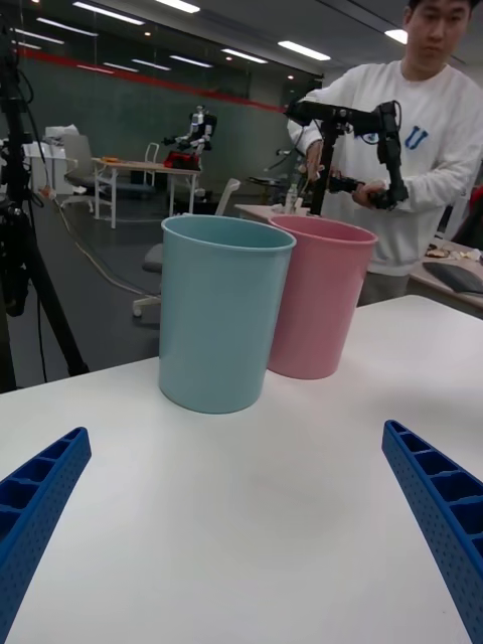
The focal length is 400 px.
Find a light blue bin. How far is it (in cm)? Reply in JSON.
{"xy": [220, 296], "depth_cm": 39.0}
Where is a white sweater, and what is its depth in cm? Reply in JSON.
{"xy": [442, 131], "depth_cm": 99.9}
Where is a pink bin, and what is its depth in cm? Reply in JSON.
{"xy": [327, 272], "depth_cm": 48.8}
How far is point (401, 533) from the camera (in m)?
0.36
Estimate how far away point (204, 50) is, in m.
4.86
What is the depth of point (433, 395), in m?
0.58
